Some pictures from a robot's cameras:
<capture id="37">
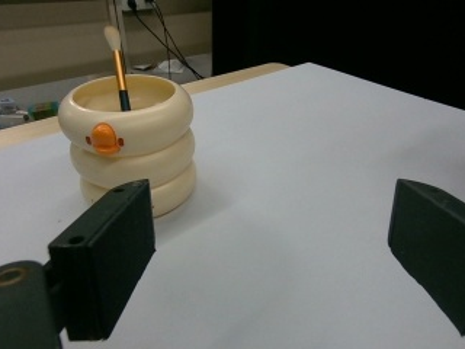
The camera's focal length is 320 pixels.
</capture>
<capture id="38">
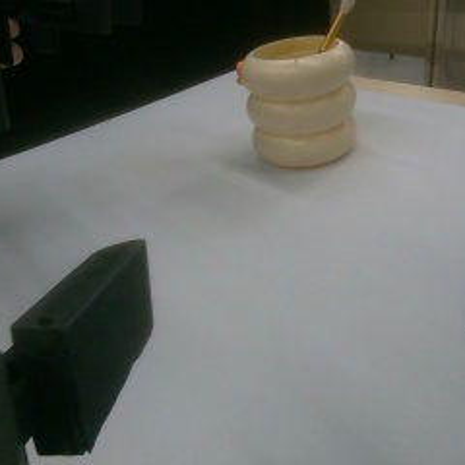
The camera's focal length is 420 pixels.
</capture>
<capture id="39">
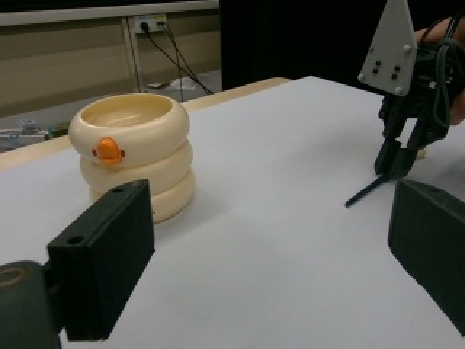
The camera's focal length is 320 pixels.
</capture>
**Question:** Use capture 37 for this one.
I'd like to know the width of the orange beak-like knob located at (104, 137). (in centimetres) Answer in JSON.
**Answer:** {"result_cm": 2.1}

